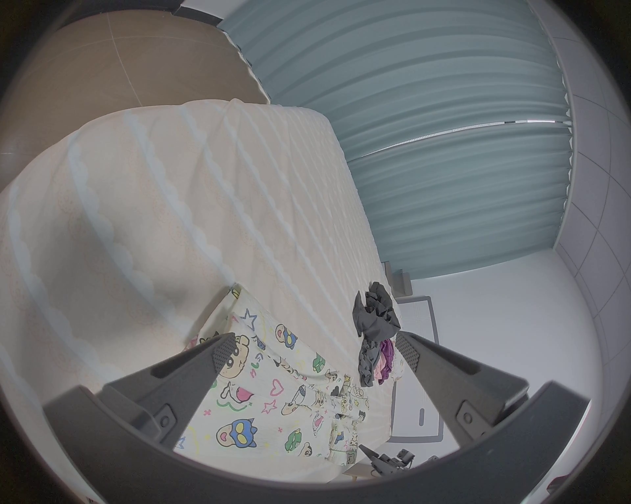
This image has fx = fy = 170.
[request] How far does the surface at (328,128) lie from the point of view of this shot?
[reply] It's roughly 846 mm from the lens.
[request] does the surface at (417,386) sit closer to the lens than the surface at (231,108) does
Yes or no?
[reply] no
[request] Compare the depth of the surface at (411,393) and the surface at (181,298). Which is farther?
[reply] I'd go with the surface at (411,393).
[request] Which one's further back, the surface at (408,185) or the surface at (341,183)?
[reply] The surface at (408,185) is the farther one.
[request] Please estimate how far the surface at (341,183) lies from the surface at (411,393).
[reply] Estimated: 1752 mm.
